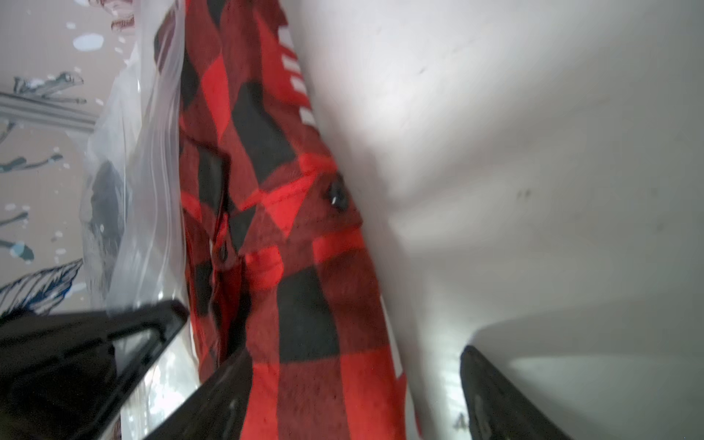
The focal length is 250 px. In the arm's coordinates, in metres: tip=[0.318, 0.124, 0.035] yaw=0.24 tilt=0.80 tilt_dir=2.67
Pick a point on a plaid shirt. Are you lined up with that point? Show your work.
Plaid shirt: at (282, 278)
Spot straight below the gripper: (353, 358)
Error right in the image ≈ -0.037 m
Error up in the image ≈ 0.025 m
Image right, in the arm's axes = (cos(yaw), sin(yaw)) = (cos(0.24), sin(0.24)) = (0.971, 0.238)
Image up, in the arm's axes = (-sin(yaw), cos(yaw)) = (-0.238, 0.971)
Move = error right · image right + error up · image up = -0.037 · (0.971, 0.238) + 0.025 · (-0.238, 0.971) = (-0.042, 0.015) m
Target = tip + move = (0.318, 0.124) + (-0.042, 0.015) = (0.276, 0.139) m
Distance to move = √((-0.042)² + 0.015²) = 0.045 m
Lined up (within 0.02 m)? 0.045 ≥ 0.02, so no
